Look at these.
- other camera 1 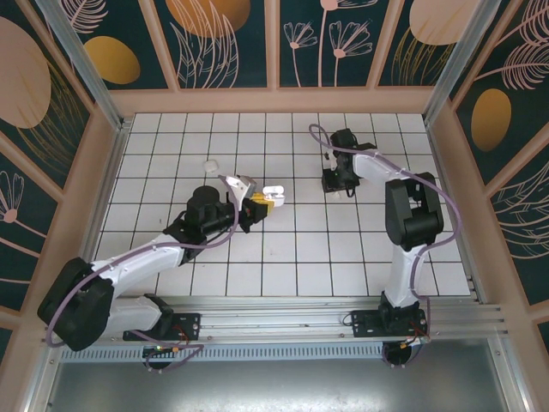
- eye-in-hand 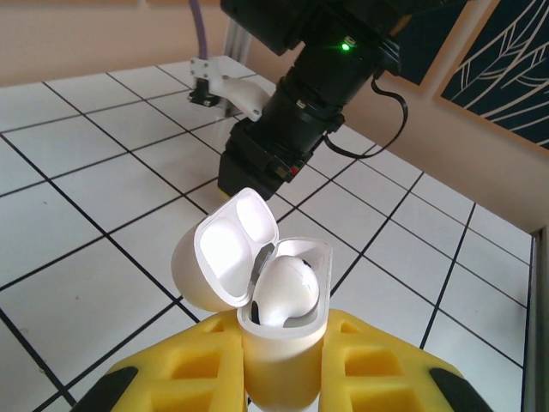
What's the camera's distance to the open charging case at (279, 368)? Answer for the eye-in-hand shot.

2.9 inches.

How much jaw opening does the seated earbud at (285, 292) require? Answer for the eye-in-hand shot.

0.6 inches.

